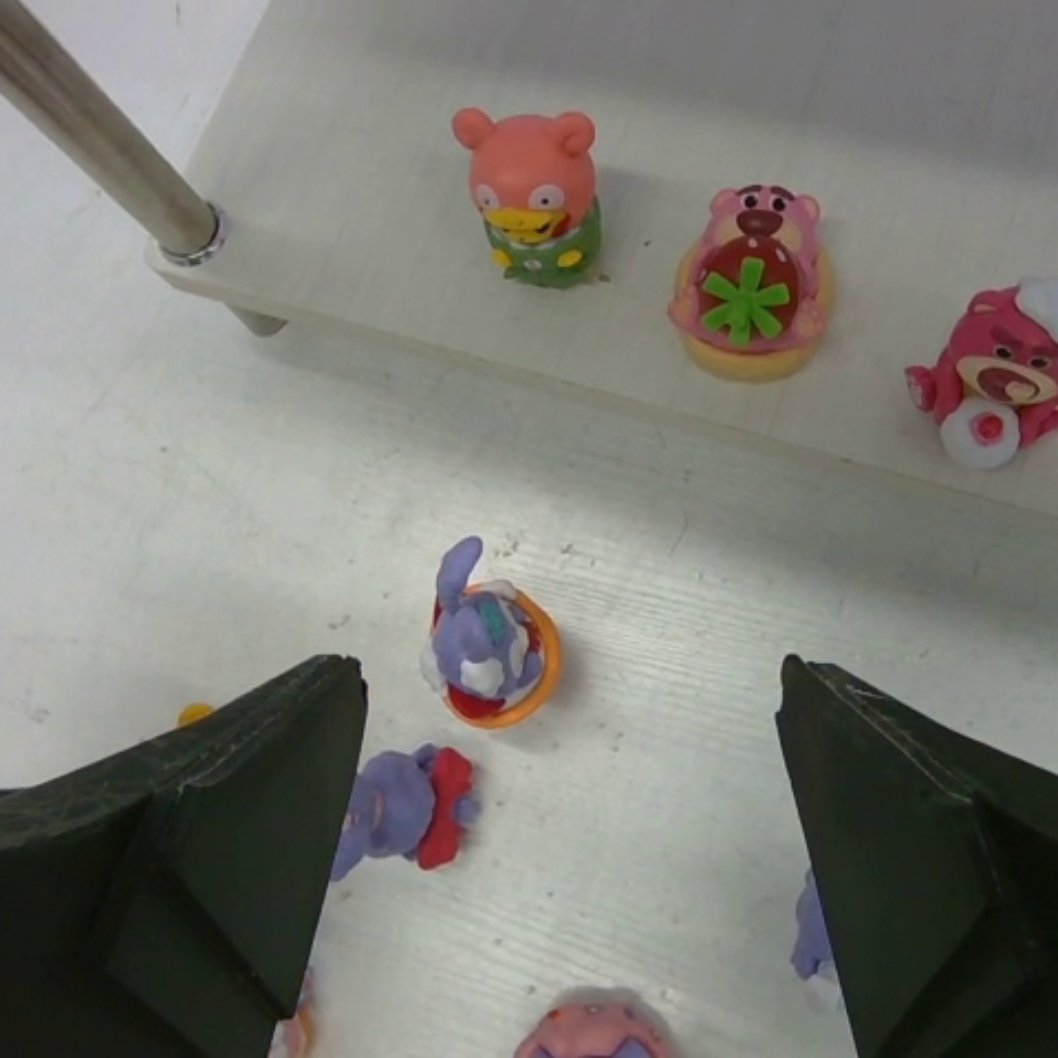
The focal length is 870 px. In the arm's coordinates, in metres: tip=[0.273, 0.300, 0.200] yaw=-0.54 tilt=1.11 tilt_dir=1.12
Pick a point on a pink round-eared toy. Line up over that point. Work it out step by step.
Pink round-eared toy: pixel (605, 1026)
Spot straight below the gripper: (648, 689)
Error right in the image ≈ -0.014 m
Error up in the image ≈ -0.113 m
Image right, in the arm's axes = (cos(yaw), sin(yaw)) = (cos(-0.54), sin(-0.54)) = (0.858, -0.514)
Image up, in the arm's axes = (-sin(yaw), cos(yaw)) = (0.514, 0.858)
Move = error right · image right + error up · image up = -0.014 · (0.858, -0.514) + (-0.113) · (0.514, 0.858) = (-0.070, -0.090) m
Goal = tip + move = (0.273, 0.300) + (-0.070, -0.090) = (0.203, 0.210) m
Length of the move = √((-0.070)² + (-0.090)²) = 0.114 m
Lined up before moving (within 0.02 m)? 0.114 ≥ 0.02, so no
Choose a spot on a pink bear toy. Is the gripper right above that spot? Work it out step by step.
Pink bear toy: pixel (1026, 340)
Spot straight below the gripper: (648, 689)
Error right in the image ≈ 0.111 m
Error up in the image ≈ 0.084 m
Image right, in the arm's axes = (cos(yaw), sin(yaw)) = (cos(-0.54), sin(-0.54)) = (0.858, -0.514)
Image up, in the arm's axes = (-sin(yaw), cos(yaw)) = (0.514, 0.858)
Move = error right · image right + error up · image up = 0.111 · (0.858, -0.514) + 0.084 · (0.514, 0.858) = (0.138, 0.015) m
Goal = tip + move = (0.273, 0.300) + (0.138, 0.015) = (0.411, 0.315) m
Length of the move = √(0.138² + 0.015²) = 0.139 m
Lined up (within 0.02 m)? 0.139 ≥ 0.02, so no
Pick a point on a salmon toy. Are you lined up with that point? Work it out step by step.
Salmon toy: pixel (530, 164)
Spot straight below the gripper: (648, 689)
Error right in the image ≈ -0.024 m
Error up in the image ≈ 0.151 m
Image right, in the arm's axes = (cos(yaw), sin(yaw)) = (cos(-0.54), sin(-0.54)) = (0.858, -0.514)
Image up, in the arm's axes = (-sin(yaw), cos(yaw)) = (0.514, 0.858)
Move = error right · image right + error up · image up = -0.024 · (0.858, -0.514) + 0.151 · (0.514, 0.858) = (0.057, 0.142) m
Goal = tip + move = (0.273, 0.300) + (0.057, 0.142) = (0.330, 0.442) m
Length of the move = √(0.057² + 0.142²) = 0.153 m
Lined up (within 0.02 m)? 0.153 ≥ 0.02, so no
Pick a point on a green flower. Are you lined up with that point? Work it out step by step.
Green flower: pixel (741, 314)
Spot straight below the gripper: (648, 689)
Error right in the image ≈ 0.037 m
Error up in the image ≈ 0.098 m
Image right, in the arm's axes = (cos(yaw), sin(yaw)) = (cos(-0.54), sin(-0.54)) = (0.858, -0.514)
Image up, in the arm's axes = (-sin(yaw), cos(yaw)) = (0.514, 0.858)
Move = error right · image right + error up · image up = 0.037 · (0.858, -0.514) + 0.098 · (0.514, 0.858) = (0.082, 0.065) m
Goal = tip + move = (0.273, 0.300) + (0.082, 0.065) = (0.355, 0.365) m
Length of the move = √(0.082² + 0.065²) = 0.105 m
Lined up (within 0.02 m)? 0.105 ≥ 0.02, so no
